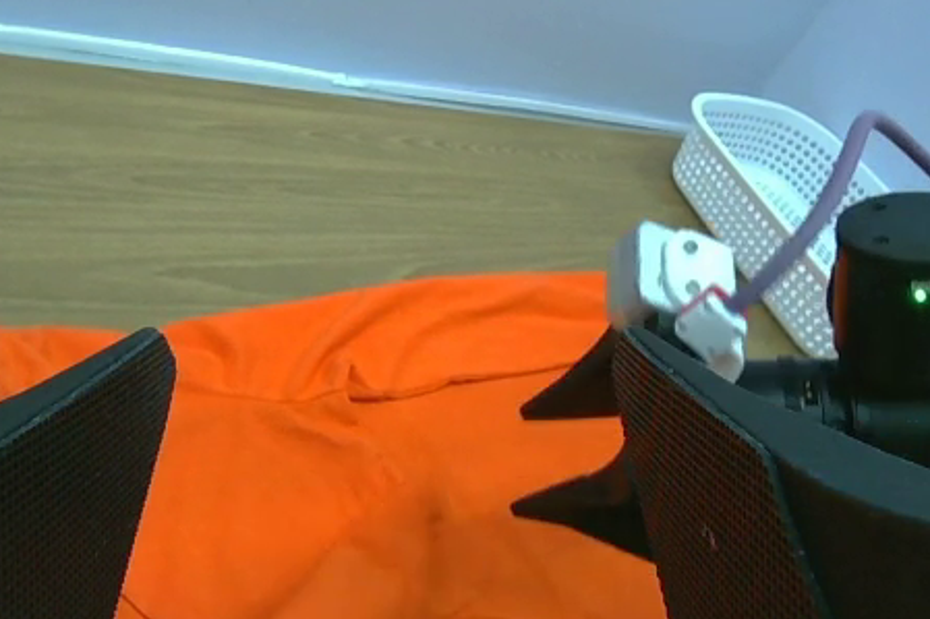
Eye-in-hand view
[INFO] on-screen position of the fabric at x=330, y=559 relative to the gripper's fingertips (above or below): below
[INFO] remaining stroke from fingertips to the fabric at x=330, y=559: 2.5 in
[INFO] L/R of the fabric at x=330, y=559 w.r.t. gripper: left
